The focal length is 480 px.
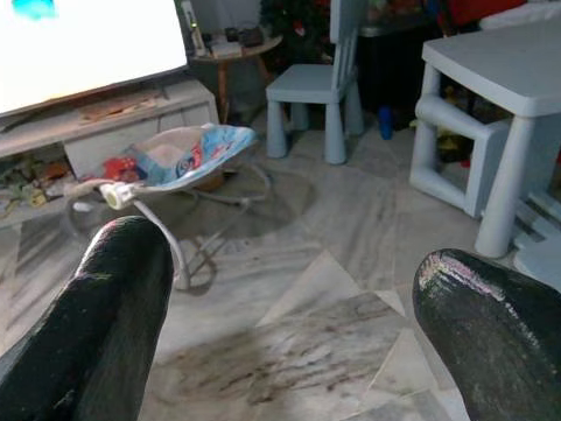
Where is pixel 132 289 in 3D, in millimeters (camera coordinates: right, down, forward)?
(-24, 13, 77)

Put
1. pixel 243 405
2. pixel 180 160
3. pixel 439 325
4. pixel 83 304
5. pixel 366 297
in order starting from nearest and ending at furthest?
pixel 83 304, pixel 439 325, pixel 243 405, pixel 366 297, pixel 180 160

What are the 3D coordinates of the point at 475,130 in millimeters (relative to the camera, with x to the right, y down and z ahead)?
(520, -214, 1305)

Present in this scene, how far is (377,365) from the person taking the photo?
1073 millimetres

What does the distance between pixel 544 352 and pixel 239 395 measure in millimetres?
1059

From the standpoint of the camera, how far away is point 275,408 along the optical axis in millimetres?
1008

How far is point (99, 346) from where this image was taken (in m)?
0.06

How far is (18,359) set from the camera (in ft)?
0.20

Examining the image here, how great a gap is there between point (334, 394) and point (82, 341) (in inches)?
41.07

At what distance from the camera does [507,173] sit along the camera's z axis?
1.19m

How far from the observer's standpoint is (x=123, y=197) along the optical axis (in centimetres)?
121.8

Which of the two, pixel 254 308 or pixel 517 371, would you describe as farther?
pixel 254 308

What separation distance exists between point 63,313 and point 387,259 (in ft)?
4.38

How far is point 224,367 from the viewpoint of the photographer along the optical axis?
1.11m

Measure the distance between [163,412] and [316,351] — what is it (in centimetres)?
37.0

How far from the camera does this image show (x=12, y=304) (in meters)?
1.34

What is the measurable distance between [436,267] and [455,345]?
0.02 meters

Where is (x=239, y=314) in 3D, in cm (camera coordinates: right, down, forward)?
(-10.8, 27.2, 123.8)

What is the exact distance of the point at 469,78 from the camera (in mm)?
1259

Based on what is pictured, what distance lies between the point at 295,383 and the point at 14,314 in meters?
0.83

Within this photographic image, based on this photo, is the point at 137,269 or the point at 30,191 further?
the point at 30,191

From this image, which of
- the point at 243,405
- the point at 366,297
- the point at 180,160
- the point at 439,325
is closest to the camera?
the point at 439,325
